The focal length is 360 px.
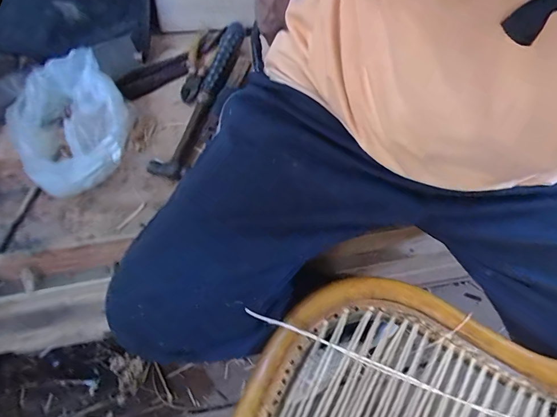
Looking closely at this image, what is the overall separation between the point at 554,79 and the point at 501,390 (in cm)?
30.7

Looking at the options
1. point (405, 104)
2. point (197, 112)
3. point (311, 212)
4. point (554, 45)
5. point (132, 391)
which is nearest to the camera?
point (554, 45)

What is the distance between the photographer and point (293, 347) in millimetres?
402

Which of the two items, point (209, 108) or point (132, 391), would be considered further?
point (132, 391)

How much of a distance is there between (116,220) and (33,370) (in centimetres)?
43.0

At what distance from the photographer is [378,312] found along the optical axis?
0.39m

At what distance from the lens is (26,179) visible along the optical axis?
0.43 m

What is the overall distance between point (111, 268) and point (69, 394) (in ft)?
1.03

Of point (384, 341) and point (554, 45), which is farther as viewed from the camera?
point (384, 341)

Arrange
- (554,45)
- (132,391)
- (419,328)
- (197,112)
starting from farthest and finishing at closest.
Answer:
(132,391) → (197,112) → (419,328) → (554,45)

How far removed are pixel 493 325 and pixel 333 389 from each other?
478 millimetres

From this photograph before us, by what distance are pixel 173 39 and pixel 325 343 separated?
0.53 metres

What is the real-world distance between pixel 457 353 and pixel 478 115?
0.836ft

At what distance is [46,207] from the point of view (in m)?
0.42

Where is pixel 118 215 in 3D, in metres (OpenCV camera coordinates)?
(-0.183, 0.008, 0.424)

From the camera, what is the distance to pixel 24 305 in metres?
0.46

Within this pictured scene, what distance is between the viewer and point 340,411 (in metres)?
0.38

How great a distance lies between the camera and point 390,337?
0.39 m

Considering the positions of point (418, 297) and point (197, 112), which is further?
point (197, 112)

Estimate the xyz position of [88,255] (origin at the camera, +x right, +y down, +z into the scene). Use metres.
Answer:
(-0.219, 0.054, 0.427)

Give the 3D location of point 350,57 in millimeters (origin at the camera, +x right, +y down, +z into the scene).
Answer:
(58, -122, 293)

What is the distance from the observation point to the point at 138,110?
0.49 metres

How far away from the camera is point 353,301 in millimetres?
401
